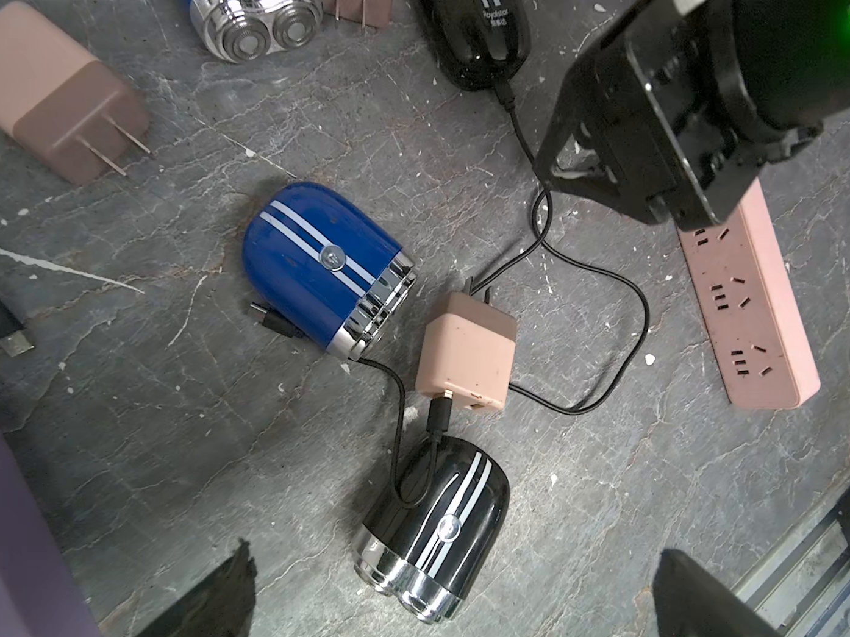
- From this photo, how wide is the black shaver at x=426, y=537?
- 5.4 centimetres
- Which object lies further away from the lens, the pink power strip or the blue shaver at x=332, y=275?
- the pink power strip
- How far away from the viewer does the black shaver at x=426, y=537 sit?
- 17.0 centimetres
